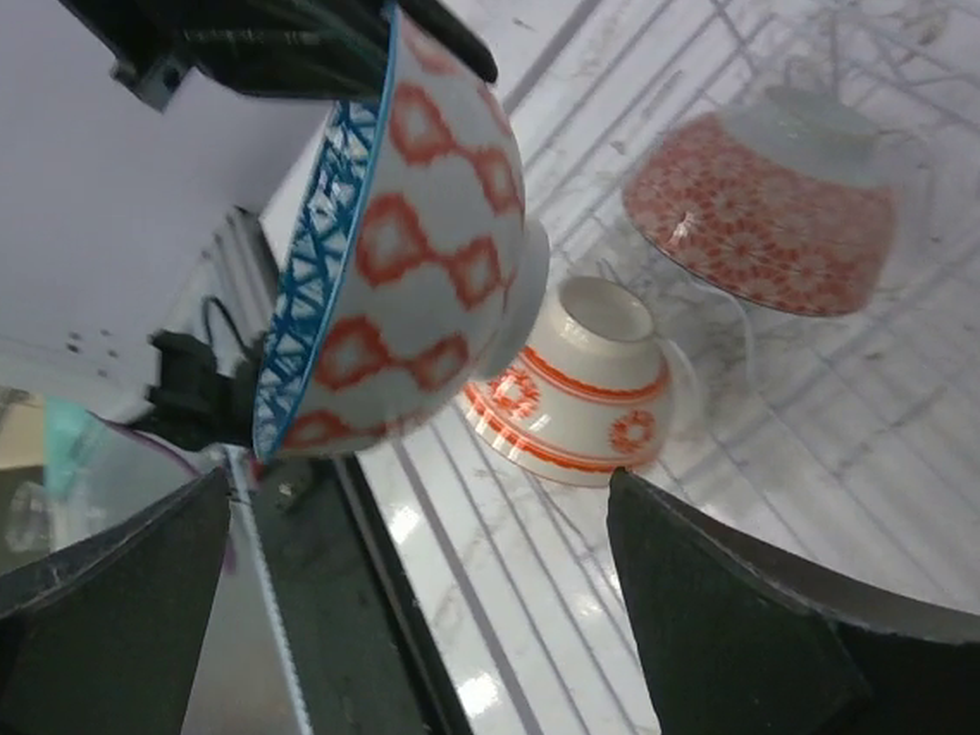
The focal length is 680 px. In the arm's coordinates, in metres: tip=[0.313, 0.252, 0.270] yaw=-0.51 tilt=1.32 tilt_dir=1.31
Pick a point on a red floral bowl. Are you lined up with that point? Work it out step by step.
Red floral bowl: at (767, 217)
Where the gripper would land if lowered straight down: (786, 568)
Gap right in the picture ≈ 0.050 m (measured in the arm's xy plane; from this camera angle, the point appears left of the landing spot)
Gap up in the picture ≈ 0.115 m
Picture right, in the arm's axes = (cos(yaw), sin(yaw)) = (cos(-0.51), sin(-0.51)) = (0.873, -0.488)
Picture up, in the arm's axes = (-sin(yaw), cos(yaw)) = (0.488, 0.873)
Move = gap right · picture right + gap up · picture up = 0.050 · (0.873, -0.488) + 0.115 · (0.488, 0.873) = (0.100, 0.076) m
New position = tip + move = (0.313, 0.252) + (0.100, 0.076) = (0.413, 0.328) m
Length of the move = √(0.100² + 0.076²) = 0.126 m
Lined up (within 0.02 m)? 0.126 ≥ 0.02, so no
